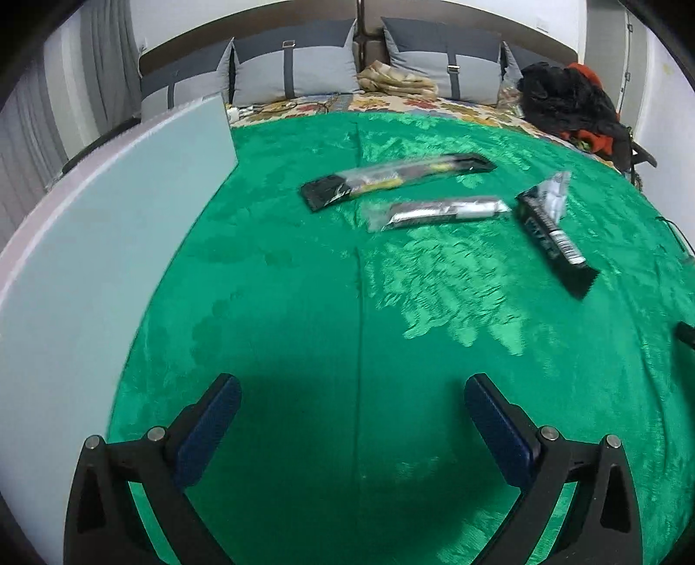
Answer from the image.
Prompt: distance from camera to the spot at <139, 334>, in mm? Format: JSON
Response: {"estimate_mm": 139}

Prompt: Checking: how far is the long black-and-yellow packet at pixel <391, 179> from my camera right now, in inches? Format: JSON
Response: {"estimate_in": 8.5}

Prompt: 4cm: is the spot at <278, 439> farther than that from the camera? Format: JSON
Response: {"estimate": true}

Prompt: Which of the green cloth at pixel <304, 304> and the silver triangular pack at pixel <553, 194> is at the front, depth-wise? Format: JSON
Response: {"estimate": "green cloth"}

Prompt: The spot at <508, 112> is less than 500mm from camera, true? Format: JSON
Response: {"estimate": false}

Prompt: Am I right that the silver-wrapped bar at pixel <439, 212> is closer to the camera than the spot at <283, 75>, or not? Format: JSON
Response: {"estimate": true}

